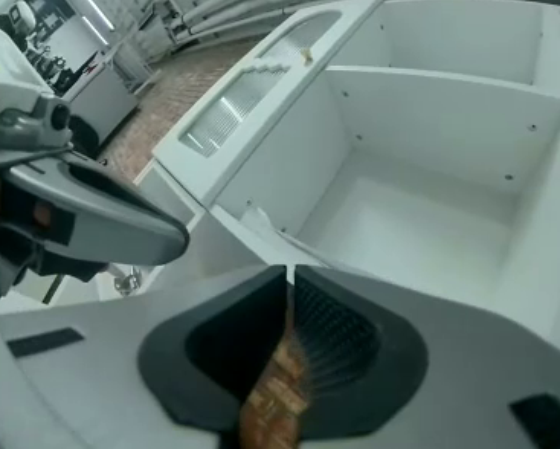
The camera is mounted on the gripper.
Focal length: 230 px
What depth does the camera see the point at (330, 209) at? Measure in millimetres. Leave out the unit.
512
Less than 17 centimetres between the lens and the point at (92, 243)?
yep
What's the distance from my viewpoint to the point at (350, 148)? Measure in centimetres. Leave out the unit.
53.1
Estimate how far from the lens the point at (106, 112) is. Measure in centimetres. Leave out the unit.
177.3
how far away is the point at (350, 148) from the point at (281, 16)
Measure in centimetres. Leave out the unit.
143.4
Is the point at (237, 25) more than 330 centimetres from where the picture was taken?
nope
